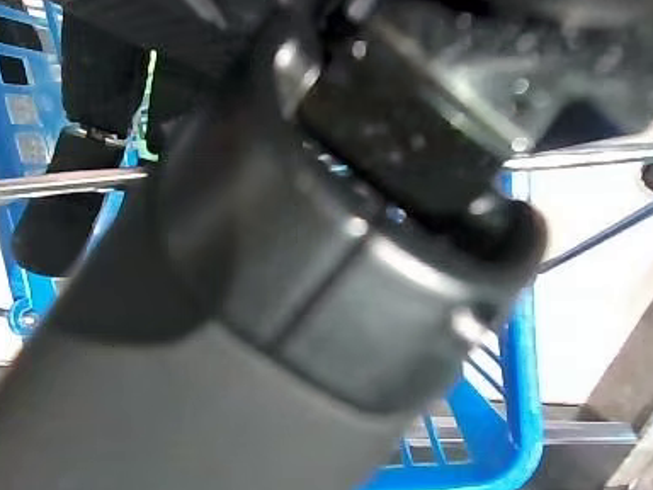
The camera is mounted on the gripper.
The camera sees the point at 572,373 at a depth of 1.35 m.
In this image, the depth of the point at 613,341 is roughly 1.37 m.
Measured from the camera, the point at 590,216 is 1.10 m away.
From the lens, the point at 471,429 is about 0.29 m away.
